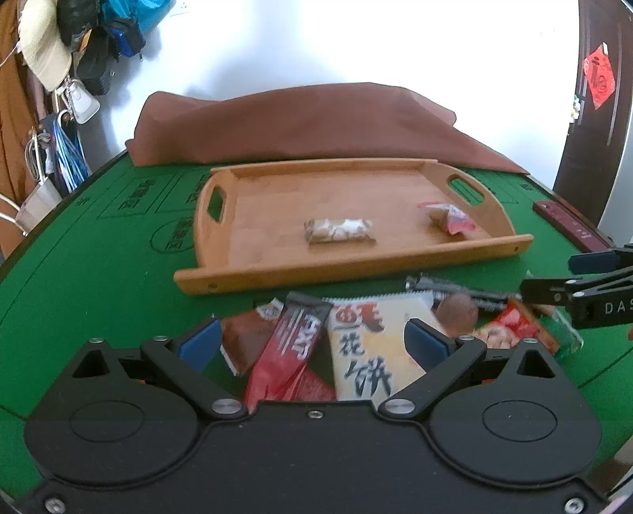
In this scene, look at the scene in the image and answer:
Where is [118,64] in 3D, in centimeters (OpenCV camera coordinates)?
(-76.1, -73.6, 77.9)

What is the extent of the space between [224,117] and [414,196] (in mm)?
374

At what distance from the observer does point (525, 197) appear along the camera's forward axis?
17.63 inches

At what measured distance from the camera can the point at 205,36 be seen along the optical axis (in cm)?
78.1

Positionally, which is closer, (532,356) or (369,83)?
(532,356)

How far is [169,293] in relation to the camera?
257 millimetres

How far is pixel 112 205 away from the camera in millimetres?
415

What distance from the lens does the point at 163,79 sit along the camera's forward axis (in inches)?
33.75

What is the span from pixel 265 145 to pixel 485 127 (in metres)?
0.928

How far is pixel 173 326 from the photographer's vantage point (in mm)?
224

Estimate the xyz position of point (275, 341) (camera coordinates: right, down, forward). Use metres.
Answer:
(-0.025, 0.058, 0.189)

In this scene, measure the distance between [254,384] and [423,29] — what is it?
3.753 ft

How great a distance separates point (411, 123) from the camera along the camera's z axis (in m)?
0.565

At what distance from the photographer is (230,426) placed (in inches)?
2.10

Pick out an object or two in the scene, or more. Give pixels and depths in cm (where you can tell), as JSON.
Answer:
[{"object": "tray", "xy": [356, 273], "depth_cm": 26.0}, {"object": "clear-wrapped bar", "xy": [339, 230]}]

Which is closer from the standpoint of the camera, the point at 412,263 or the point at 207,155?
the point at 412,263

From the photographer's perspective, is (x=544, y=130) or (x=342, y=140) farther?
(x=544, y=130)

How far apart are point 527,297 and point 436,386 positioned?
200 mm
